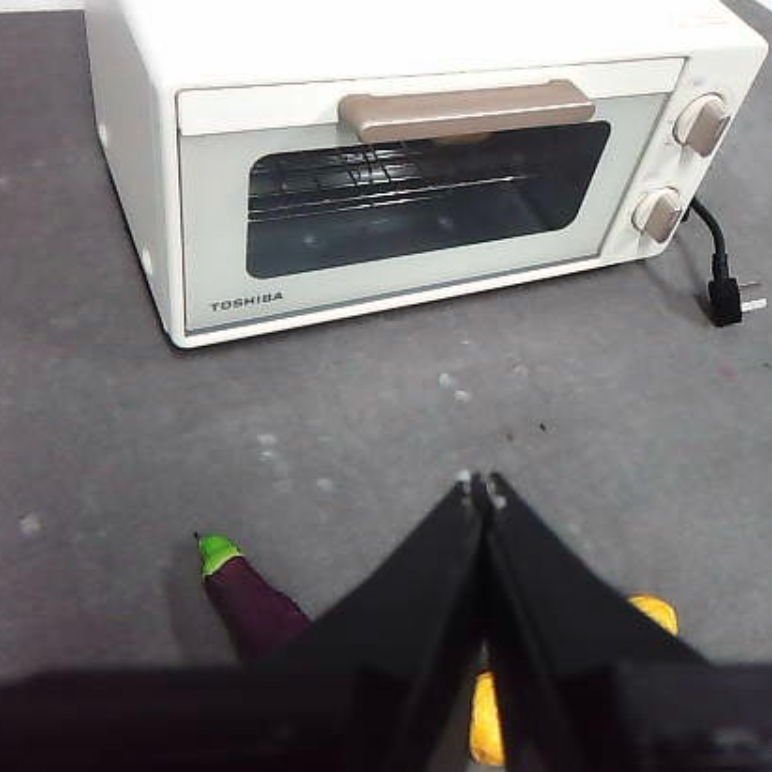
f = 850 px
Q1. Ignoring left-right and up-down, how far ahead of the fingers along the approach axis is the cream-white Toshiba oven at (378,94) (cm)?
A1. 32.3 centimeters

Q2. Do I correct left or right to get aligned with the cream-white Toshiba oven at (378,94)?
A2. left

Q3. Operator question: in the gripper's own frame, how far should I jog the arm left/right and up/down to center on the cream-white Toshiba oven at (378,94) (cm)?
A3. left by 5.1 centimeters, up by 3.3 centimeters

